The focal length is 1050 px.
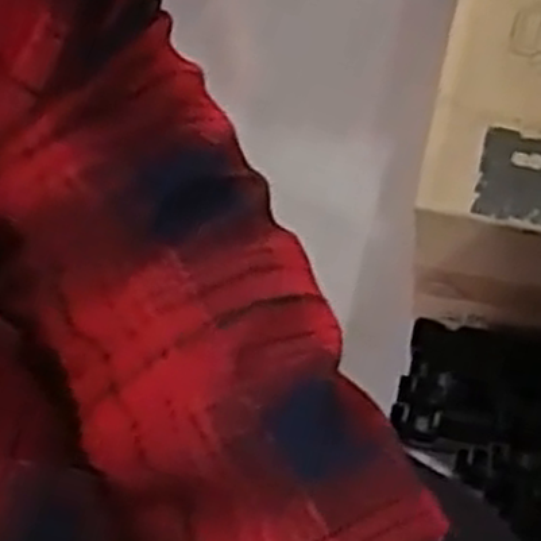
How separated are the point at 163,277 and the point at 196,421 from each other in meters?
0.037

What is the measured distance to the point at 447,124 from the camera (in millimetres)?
778

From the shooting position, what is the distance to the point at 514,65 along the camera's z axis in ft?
2.601

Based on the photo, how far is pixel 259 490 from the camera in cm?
22.7

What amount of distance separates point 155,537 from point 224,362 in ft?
0.143

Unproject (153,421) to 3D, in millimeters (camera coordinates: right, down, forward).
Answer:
(-27, 35, 247)

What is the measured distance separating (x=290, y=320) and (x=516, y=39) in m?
0.630

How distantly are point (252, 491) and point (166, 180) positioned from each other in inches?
3.37

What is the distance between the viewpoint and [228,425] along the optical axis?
0.781ft

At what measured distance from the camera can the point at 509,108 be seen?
0.763 meters

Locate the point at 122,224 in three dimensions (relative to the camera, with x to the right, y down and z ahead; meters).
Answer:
(-0.036, -0.011, 0.262)

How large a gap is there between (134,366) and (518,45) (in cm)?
63.9

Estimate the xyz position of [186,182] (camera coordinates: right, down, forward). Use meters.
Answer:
(-0.021, -0.022, 0.271)

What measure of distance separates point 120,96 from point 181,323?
67 mm

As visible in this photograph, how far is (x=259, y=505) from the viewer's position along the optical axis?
0.225 metres

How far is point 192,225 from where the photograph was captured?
0.263m

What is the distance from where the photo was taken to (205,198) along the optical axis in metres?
0.268

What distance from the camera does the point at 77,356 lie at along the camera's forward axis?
0.261m
